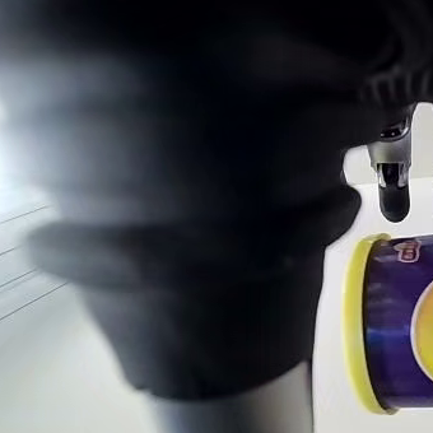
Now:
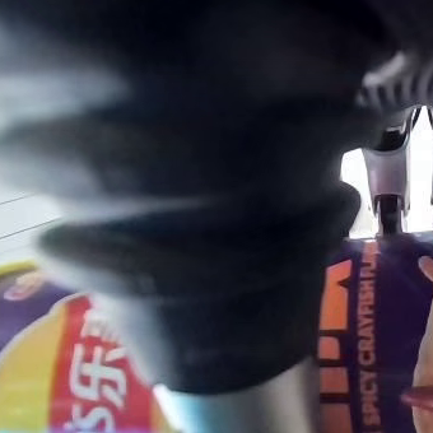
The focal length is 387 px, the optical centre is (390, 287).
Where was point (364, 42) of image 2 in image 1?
on the gripper
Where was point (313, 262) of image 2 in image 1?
on the gripper
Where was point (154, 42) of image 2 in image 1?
on the gripper
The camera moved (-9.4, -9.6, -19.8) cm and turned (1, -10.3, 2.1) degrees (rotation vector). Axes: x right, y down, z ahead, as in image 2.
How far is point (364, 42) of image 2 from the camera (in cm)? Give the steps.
Match in image 1: it moves with the camera, so can't triangulate
Estimated depth: about 5.0 cm
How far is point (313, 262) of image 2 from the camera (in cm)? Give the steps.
Match in image 1: it moves with the camera, so can't triangulate
Estimated depth: about 6.2 cm
